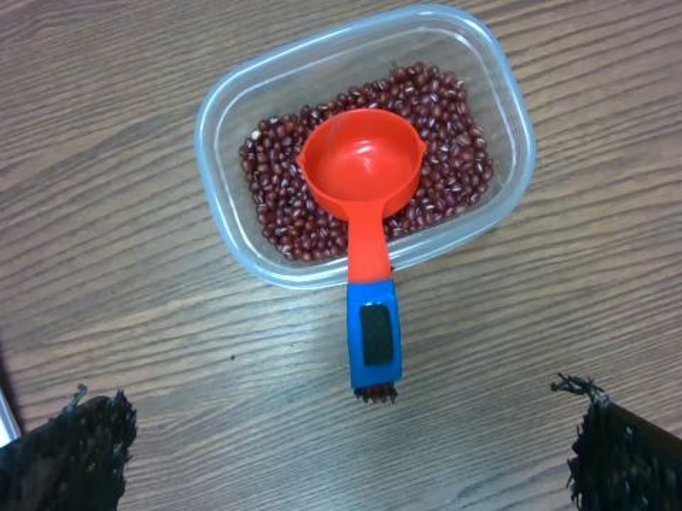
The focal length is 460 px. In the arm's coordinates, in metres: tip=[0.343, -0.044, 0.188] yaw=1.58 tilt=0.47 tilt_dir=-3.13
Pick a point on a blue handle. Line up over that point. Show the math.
Blue handle: pixel (374, 327)
Spot straight below the gripper: (361, 344)
Error right in the image ≈ 0.006 m
Error up in the image ≈ 0.008 m
Image right, in the arm's axes = (cos(yaw), sin(yaw)) = (cos(1.58), sin(1.58)) = (-0.009, 1.000)
Image up, in the arm's axes = (-sin(yaw), cos(yaw)) = (-1.000, -0.009)
Move = error right · image right + error up · image up = 0.006 · (-0.009, 1.000) + 0.008 · (-1.000, -0.009) = (-0.008, 0.006) m
Goal = tip + move = (0.343, -0.044) + (-0.008, 0.006) = (0.335, -0.038) m
Length of the move = √((-0.008)² + 0.006²) = 0.010 m
Lined up before the move (within 0.02 m)? 0.010 < 0.02, so yes
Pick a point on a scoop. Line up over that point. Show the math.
Scoop: pixel (358, 158)
Spot straight below the gripper: (361, 344)
Error right in the image ≈ -0.002 m
Error up in the image ≈ 0.096 m
Image right, in the arm's axes = (cos(yaw), sin(yaw)) = (cos(1.58), sin(1.58)) = (-0.009, 1.000)
Image up, in the arm's axes = (-sin(yaw), cos(yaw)) = (-1.000, -0.009)
Move = error right · image right + error up · image up = -0.002 · (-0.009, 1.000) + 0.096 · (-1.000, -0.009) = (-0.096, -0.003) m
Goal = tip + move = (0.343, -0.044) + (-0.096, -0.003) = (0.247, -0.047) m
Length of the move = √((-0.096)² + (-0.003)²) = 0.096 m
Lined up before the move (within 0.02 m)? 0.096 ≥ 0.02, so no
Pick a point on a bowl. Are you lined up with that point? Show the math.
Bowl: pixel (435, 34)
Spot straight below the gripper: (361, 344)
Error right in the image ≈ 0.037 m
Error up in the image ≈ 0.153 m
Image right, in the arm's axes = (cos(yaw), sin(yaw)) = (cos(1.58), sin(1.58)) = (-0.009, 1.000)
Image up, in the arm's axes = (-sin(yaw), cos(yaw)) = (-1.000, -0.009)
Move = error right · image right + error up · image up = 0.037 · (-0.009, 1.000) + 0.153 · (-1.000, -0.009) = (-0.153, 0.036) m
Goal = tip + move = (0.343, -0.044) + (-0.153, 0.036) = (0.190, -0.008) m
Length of the move = √((-0.153)² + 0.036²) = 0.157 m
Lined up (within 0.02 m)? 0.157 ≥ 0.02, so no
